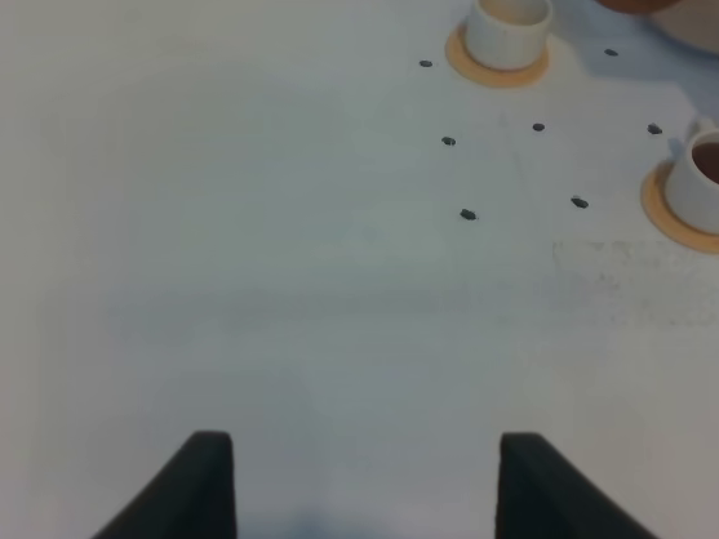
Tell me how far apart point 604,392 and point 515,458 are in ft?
0.83

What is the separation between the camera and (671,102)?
1.561 ft

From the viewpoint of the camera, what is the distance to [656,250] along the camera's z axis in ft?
1.31

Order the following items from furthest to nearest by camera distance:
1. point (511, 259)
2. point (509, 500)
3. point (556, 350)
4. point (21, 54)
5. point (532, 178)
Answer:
point (21, 54) → point (532, 178) → point (511, 259) → point (556, 350) → point (509, 500)

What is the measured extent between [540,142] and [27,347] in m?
0.29

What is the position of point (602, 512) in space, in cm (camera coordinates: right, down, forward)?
(2.9, 2.9, 9.5)

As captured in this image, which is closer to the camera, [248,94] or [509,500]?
[509,500]

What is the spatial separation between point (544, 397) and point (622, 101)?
0.722ft

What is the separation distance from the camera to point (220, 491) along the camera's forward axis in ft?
0.35

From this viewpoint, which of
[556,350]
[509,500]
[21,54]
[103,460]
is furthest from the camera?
[21,54]

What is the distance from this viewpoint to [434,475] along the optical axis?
31.8 centimetres

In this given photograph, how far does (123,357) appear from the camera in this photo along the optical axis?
1.142 ft

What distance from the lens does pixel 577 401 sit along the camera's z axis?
342mm

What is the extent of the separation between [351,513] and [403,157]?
20.7 cm

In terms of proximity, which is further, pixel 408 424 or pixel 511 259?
pixel 511 259

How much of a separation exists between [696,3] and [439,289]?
313 mm

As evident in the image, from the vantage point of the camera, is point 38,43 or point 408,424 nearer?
point 408,424

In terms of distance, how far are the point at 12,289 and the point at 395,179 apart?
20.0 cm

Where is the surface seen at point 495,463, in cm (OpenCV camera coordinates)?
(5.5, 8.0, 32.2)

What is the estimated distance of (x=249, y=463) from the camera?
319mm

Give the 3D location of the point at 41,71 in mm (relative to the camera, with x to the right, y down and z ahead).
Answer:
(-190, -119, 471)

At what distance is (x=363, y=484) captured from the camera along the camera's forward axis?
0.31 m

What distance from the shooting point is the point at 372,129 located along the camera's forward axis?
0.45m
